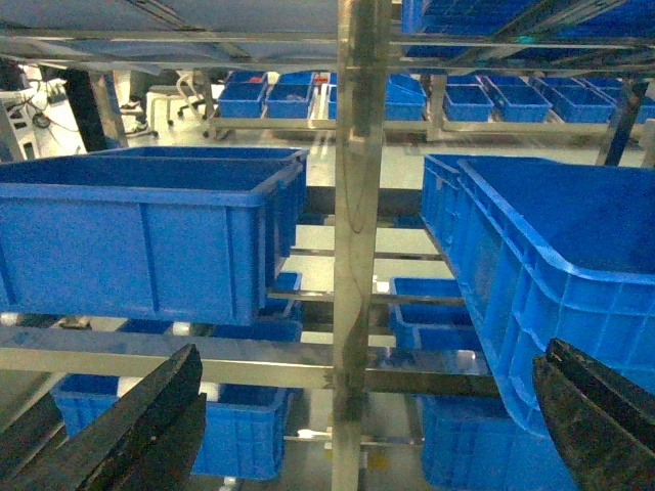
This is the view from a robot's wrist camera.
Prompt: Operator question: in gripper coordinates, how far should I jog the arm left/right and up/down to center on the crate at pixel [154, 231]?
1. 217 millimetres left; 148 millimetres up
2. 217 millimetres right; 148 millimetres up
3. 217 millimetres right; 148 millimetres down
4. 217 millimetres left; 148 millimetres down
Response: 4

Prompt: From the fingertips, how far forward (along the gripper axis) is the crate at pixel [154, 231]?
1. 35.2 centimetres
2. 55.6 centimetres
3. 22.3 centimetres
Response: 1

